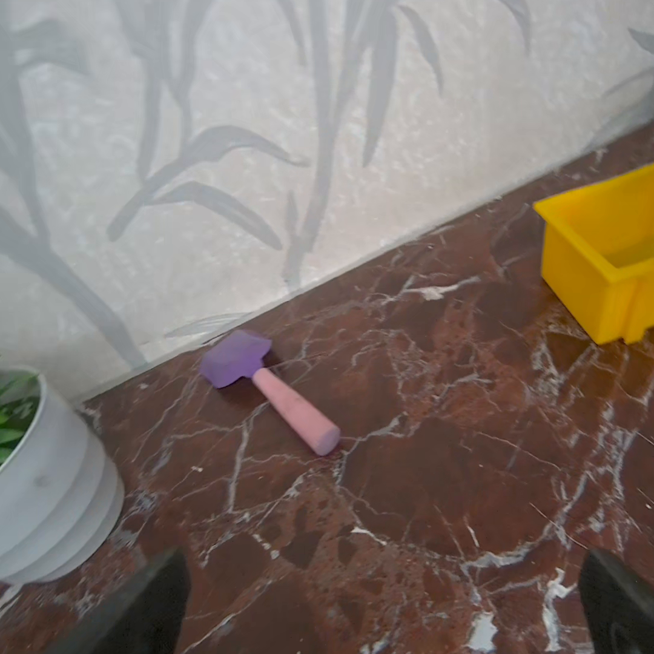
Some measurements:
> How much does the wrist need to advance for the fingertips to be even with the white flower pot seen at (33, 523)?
It's 0.127 m.
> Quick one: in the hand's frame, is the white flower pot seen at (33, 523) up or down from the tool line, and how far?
Move the gripper 0.132 m down.
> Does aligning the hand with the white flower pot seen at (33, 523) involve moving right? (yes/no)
no
